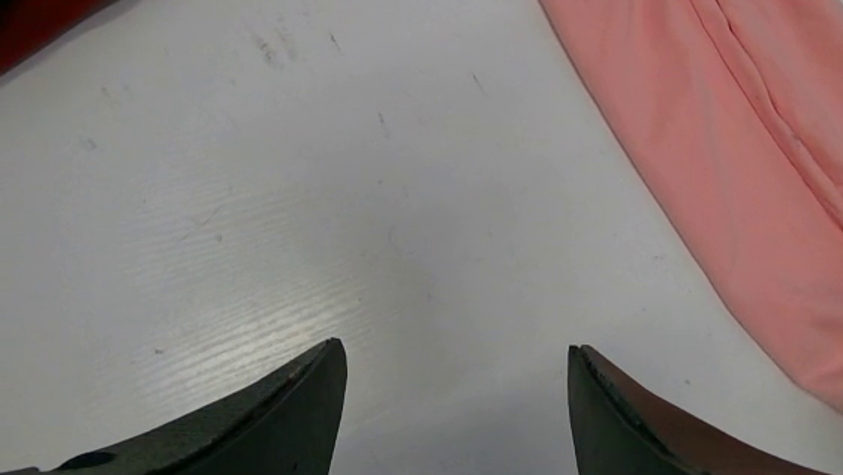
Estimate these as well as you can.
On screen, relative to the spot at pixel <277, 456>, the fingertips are higher.
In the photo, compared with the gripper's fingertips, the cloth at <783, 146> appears higher.
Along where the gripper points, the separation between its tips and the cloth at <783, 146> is 23.5 centimetres.
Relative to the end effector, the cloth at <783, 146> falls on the right.
